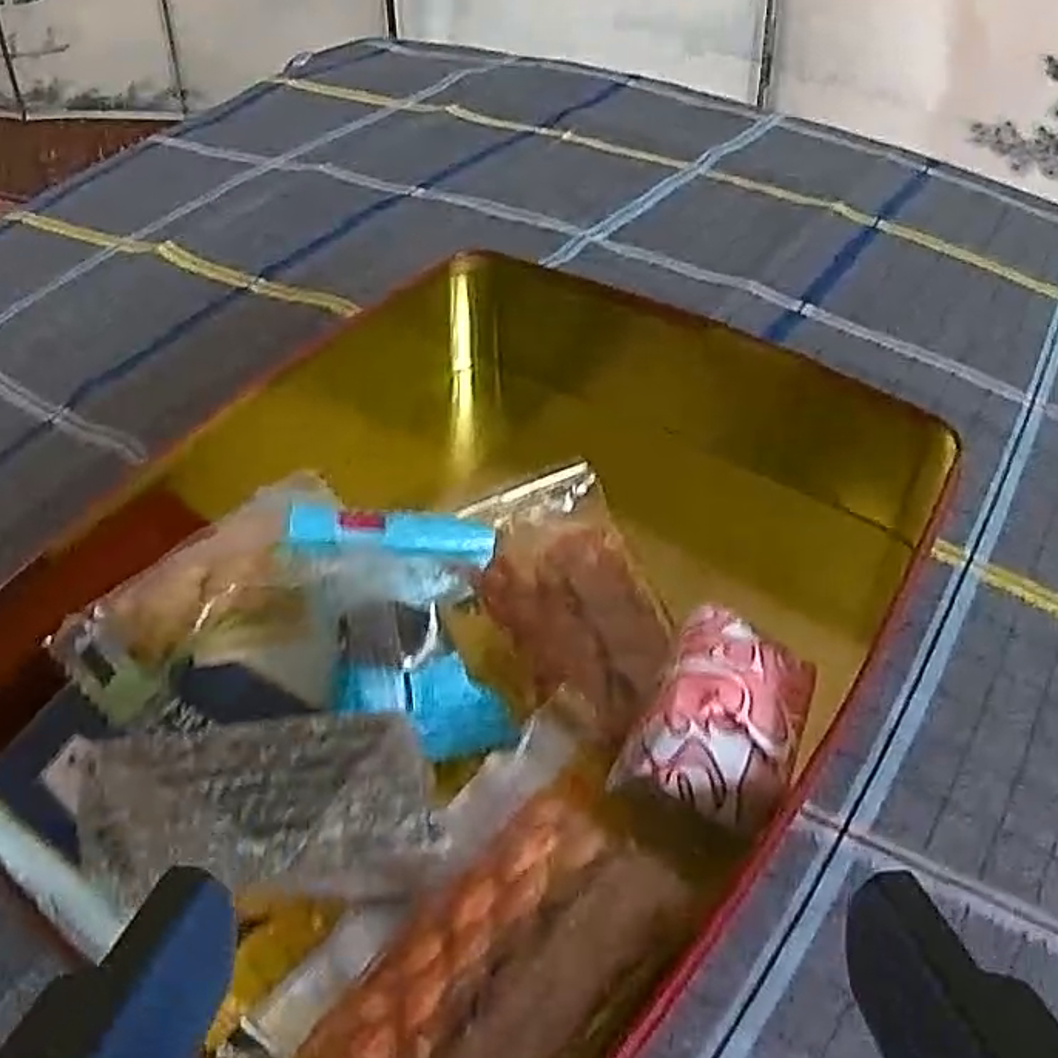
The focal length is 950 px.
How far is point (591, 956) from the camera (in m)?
0.16
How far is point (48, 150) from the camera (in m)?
1.59
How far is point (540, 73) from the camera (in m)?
0.57
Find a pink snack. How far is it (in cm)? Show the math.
Pixel: (721, 736)
Opposite edges: (660, 691), (793, 755)
Apparent size = sqrt((793 - 660)^2 + (755 - 691)^2) = 148 px
Actual size ≈ 2.9 cm
Distance from the camera = focal length * actual size / apparent size = 950 * 2.9 / 148 = 18.6 cm
